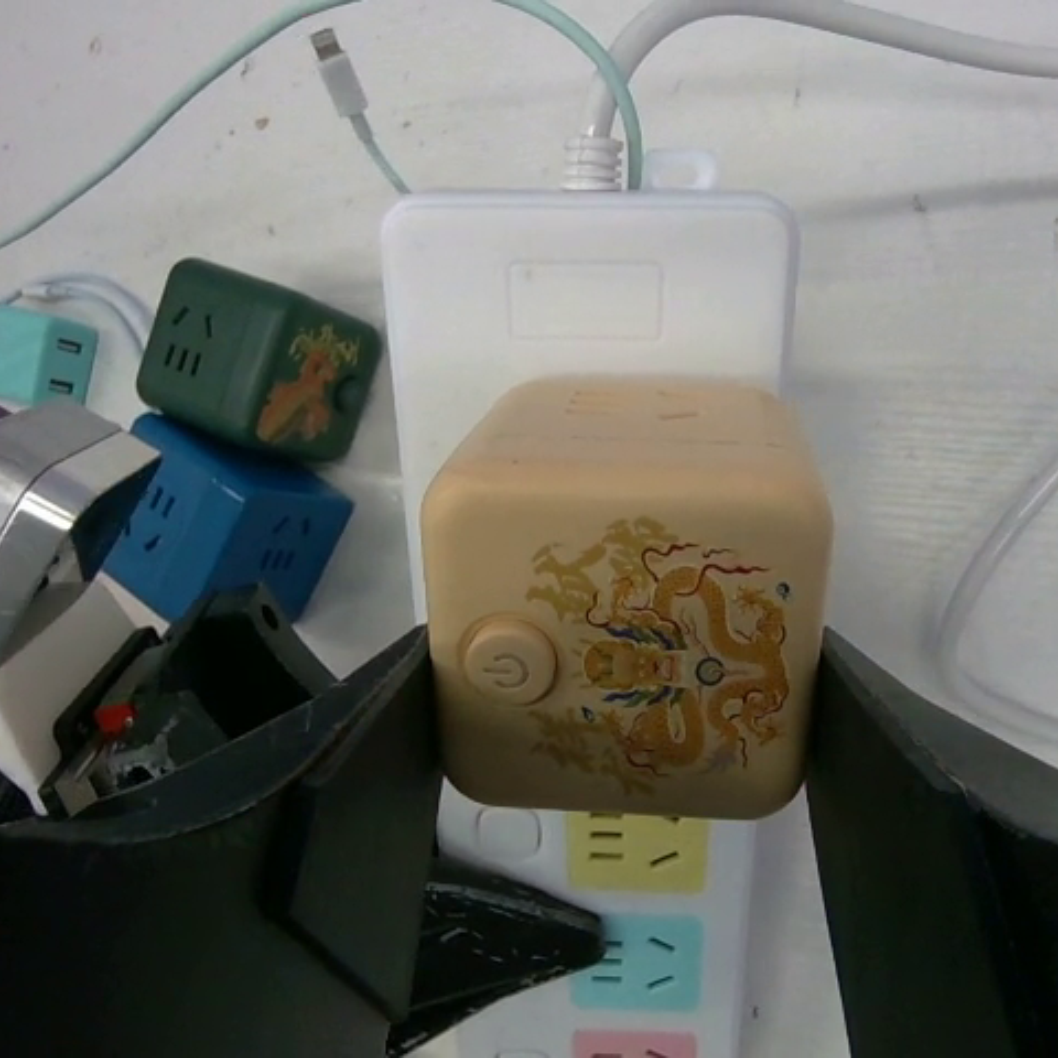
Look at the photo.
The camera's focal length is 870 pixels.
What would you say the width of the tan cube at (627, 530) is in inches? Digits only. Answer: 2.1
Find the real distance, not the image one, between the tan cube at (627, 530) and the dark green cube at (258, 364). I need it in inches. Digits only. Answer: 8.8
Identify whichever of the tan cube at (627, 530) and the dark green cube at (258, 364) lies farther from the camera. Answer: dark green cube
